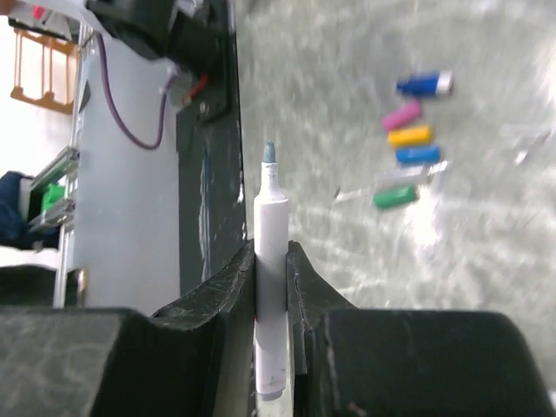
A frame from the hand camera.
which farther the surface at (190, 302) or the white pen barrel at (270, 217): The white pen barrel at (270, 217).
